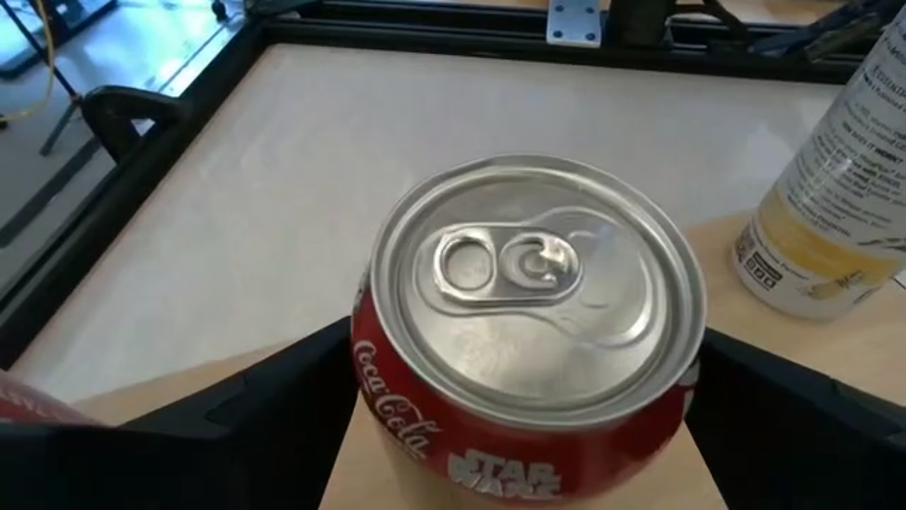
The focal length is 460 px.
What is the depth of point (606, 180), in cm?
9.0
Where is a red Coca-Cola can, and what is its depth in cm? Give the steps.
Pixel: (530, 310)
Edges: (369, 271), (693, 386)
Span in the image = √((693 − 369)² + (386 − 271)²) = 344 px
True span ≈ 6.0 cm
Distance from the camera = focal length × true span / span in the image = 460 × 6.0 / 344 = 8.0 cm
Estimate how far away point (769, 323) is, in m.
0.204
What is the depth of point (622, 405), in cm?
7.1
